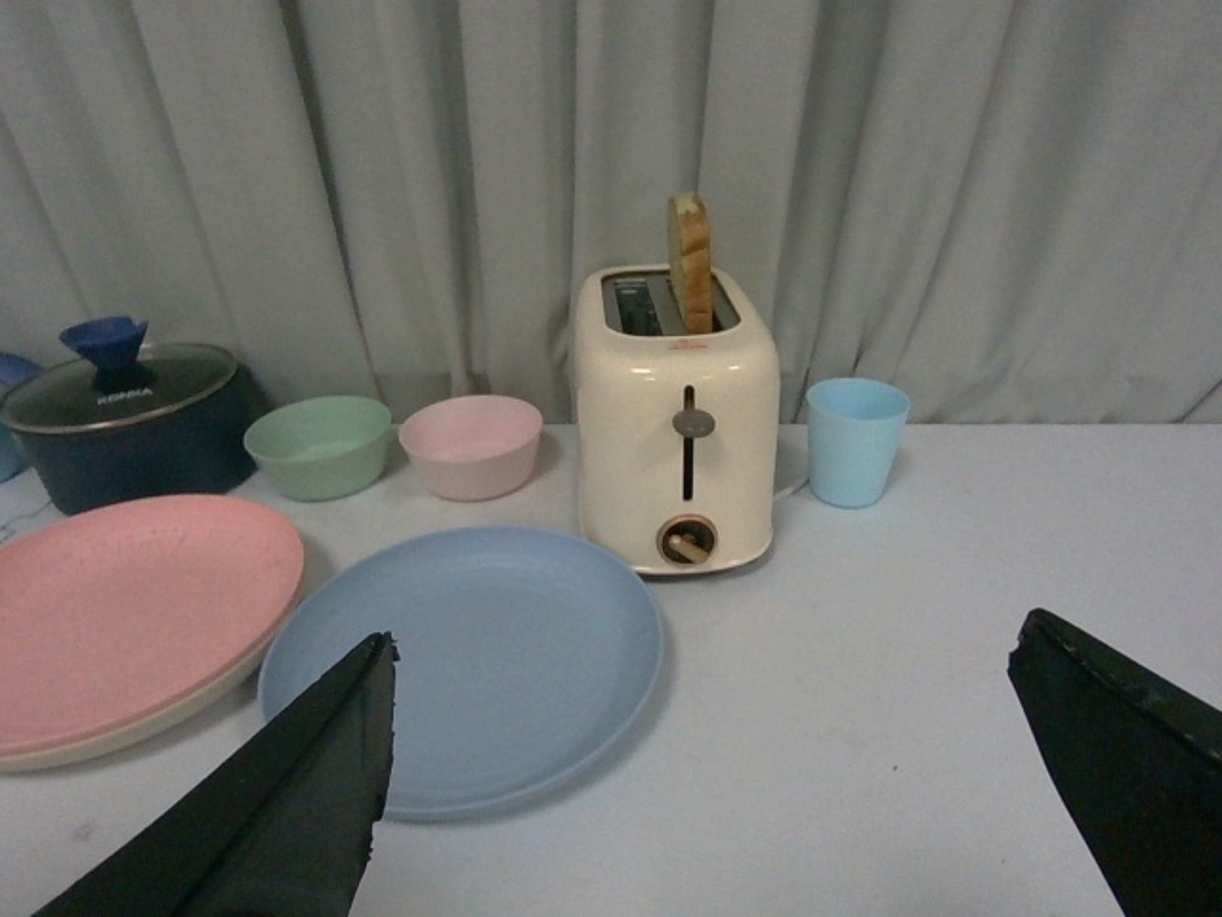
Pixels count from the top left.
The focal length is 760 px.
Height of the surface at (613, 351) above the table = 16 cm
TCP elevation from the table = 26 cm
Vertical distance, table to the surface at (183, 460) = 4 cm
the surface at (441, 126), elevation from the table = 27 cm
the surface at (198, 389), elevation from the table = 9 cm
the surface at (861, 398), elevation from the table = 7 cm
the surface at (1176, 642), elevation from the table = 0 cm
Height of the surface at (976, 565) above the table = 0 cm
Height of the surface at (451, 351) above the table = 9 cm
